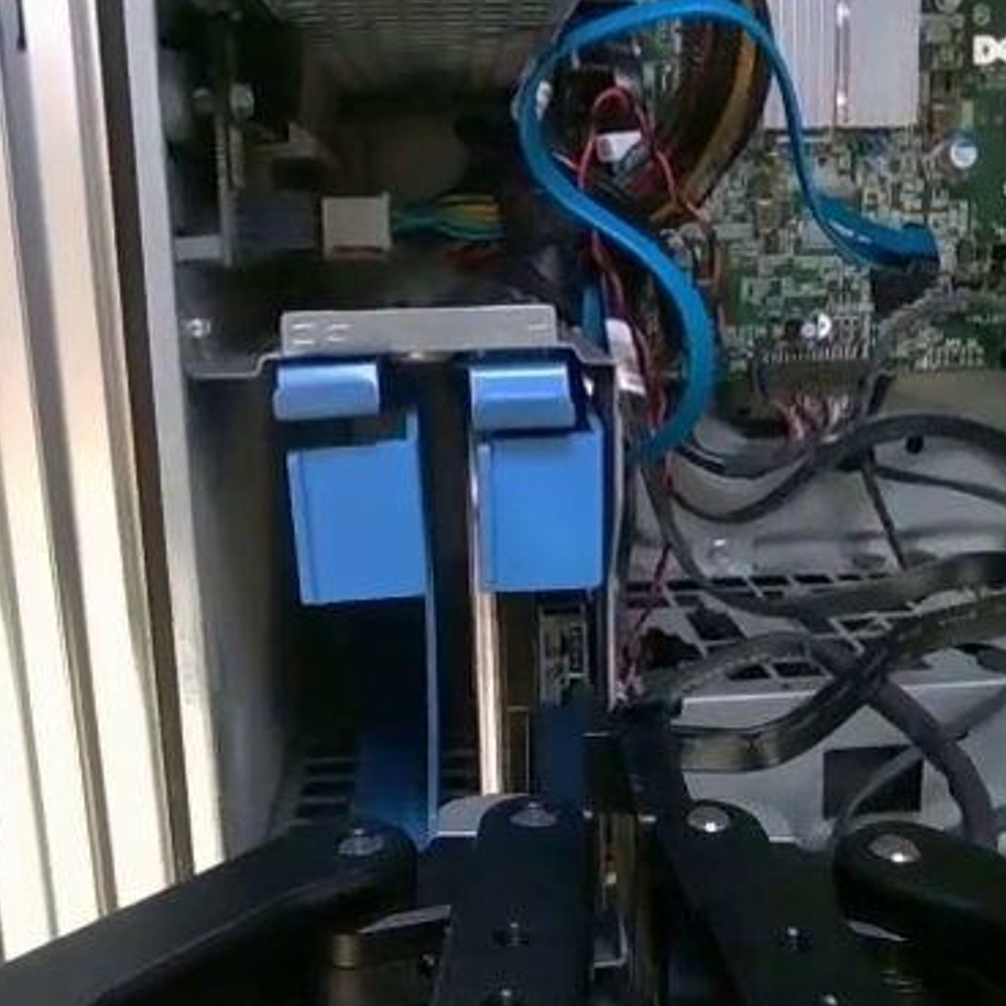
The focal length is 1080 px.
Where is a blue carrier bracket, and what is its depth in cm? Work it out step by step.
Pixel: (541, 432)
Endpoints: (533, 360), (547, 591)
Apparent size = sqrt((547 - 533)**2 + (591 - 360)**2) = 231 px
Actual size ~ 3.9 cm
Distance = focal length * actual size / apparent size = 1080 * 3.9 / 231 = 18.2 cm
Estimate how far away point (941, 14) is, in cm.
30.6
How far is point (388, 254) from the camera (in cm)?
24.0
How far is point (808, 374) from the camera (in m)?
0.318
